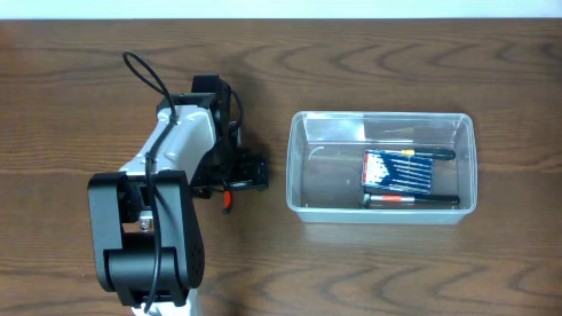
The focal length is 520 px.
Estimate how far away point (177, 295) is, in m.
0.543
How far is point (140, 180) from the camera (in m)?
0.534
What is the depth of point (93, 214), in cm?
51.6
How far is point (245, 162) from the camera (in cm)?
87.2
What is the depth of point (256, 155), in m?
0.907
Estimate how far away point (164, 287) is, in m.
0.538
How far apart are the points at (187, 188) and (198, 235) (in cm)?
6.0
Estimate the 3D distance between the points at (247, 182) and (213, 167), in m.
0.065
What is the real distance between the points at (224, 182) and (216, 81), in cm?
16.5
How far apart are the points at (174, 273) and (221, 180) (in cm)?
34.4
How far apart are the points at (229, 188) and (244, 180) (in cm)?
3.1
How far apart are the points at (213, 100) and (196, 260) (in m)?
0.247
